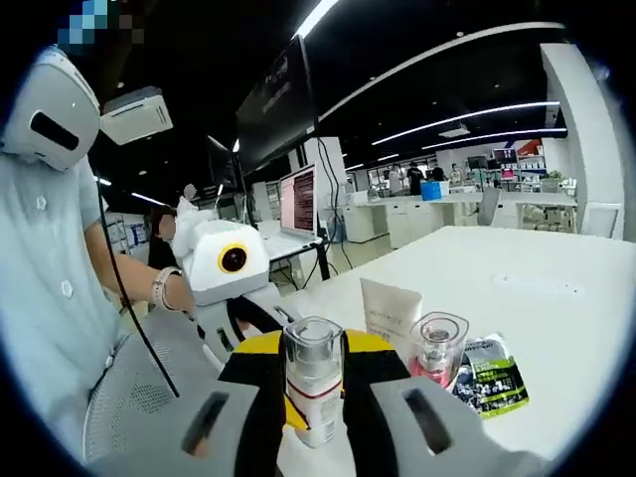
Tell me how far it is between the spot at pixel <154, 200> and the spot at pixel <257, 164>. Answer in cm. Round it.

490 centimetres

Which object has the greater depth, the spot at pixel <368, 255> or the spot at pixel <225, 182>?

The spot at pixel <368, 255>

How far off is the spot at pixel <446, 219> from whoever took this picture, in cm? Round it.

255 centimetres

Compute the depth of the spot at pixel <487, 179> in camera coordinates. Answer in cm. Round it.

371 centimetres

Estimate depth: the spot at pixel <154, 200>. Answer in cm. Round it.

391 centimetres

